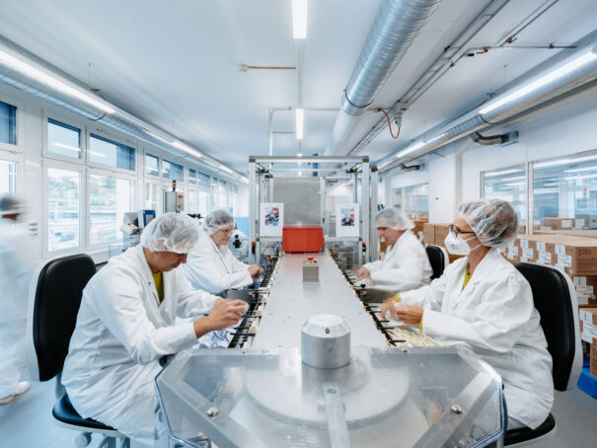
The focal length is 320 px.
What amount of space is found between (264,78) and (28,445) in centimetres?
359

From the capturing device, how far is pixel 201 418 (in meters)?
0.59

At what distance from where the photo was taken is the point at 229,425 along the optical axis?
1.87ft

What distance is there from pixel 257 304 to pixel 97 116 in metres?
3.02

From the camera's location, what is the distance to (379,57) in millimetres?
2337

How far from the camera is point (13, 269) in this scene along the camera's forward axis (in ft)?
7.59

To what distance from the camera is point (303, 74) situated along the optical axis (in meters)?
3.43

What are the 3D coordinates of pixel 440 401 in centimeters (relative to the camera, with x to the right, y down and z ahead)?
(29, 37, 67)

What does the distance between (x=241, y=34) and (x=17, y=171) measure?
106 inches

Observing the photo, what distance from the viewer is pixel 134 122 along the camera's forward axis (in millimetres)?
3996

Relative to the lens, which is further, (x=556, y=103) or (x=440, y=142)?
(x=440, y=142)

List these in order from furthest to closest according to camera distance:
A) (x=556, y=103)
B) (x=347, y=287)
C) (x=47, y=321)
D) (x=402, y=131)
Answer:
(x=402, y=131), (x=556, y=103), (x=347, y=287), (x=47, y=321)

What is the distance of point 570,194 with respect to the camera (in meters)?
3.90

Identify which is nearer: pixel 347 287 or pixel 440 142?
pixel 347 287

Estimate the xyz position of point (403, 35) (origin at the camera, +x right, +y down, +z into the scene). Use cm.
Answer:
(65, -118, 203)

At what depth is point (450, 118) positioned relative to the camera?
205 inches

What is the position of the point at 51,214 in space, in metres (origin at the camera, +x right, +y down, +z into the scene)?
(-2.98, -0.11, 3.83)

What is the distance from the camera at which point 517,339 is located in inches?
47.7

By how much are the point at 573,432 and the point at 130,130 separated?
16.5 feet

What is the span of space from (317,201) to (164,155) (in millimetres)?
4490

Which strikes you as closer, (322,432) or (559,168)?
(322,432)

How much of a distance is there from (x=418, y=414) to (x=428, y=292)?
1.29m

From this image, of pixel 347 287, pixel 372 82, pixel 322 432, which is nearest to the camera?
pixel 322 432
